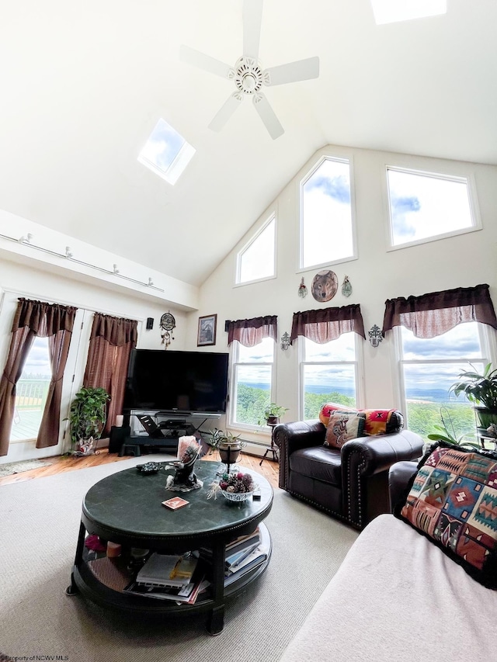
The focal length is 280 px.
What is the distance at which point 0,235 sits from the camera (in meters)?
3.24

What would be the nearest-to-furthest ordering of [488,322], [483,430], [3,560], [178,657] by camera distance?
[178,657] < [3,560] < [483,430] < [488,322]

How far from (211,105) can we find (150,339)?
3721 millimetres

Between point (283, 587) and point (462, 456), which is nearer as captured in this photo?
point (462, 456)

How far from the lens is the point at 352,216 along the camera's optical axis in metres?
4.03

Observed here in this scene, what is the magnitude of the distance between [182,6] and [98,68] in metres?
0.97

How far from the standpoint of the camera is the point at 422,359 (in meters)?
3.20

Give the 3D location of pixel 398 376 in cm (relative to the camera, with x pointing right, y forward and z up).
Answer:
(176, 330, -54)

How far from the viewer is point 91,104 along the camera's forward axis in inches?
115

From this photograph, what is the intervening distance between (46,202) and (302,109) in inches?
136

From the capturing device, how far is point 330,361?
12.8 ft

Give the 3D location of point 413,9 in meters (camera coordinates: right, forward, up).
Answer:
(1.21, 2.06, 2.35)

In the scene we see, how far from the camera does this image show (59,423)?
3.96 meters

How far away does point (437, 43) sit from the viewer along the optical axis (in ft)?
6.96

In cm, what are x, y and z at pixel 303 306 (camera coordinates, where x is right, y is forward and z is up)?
(83, 425, 38)

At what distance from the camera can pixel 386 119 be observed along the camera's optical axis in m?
3.18

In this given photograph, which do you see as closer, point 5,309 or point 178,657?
point 178,657

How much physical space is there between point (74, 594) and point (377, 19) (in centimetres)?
441

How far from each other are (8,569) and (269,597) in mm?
1564

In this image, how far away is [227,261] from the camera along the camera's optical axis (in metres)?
5.52

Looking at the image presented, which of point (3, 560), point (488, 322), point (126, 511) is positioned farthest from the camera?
point (488, 322)

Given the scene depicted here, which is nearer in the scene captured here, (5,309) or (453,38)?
(453,38)

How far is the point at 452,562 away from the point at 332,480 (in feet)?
4.46
